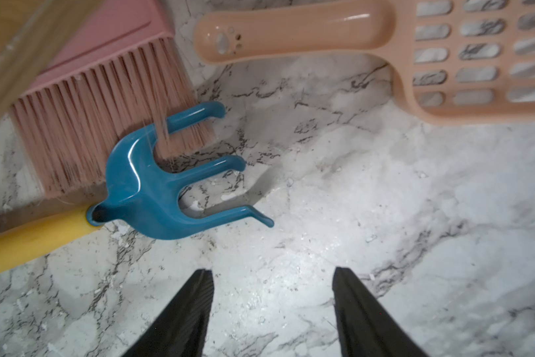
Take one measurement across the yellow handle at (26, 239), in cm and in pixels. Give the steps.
Real span ~ 2.2 cm
Edges: (21, 225), (34, 258)
Span in the image = sqrt((34 - 21)**2 + (258 - 225)**2) = 35 px
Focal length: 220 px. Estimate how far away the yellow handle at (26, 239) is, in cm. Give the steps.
Distance from the camera = focal length * real span / span in the image = 220 * 2.2 / 35 = 13.8 cm
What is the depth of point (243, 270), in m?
0.153
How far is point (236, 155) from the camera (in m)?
0.138
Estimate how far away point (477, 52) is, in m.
0.114
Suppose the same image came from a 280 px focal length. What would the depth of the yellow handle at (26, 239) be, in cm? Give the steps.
Distance from the camera = focal length * real span / span in the image = 280 * 2.2 / 35 = 17.6 cm
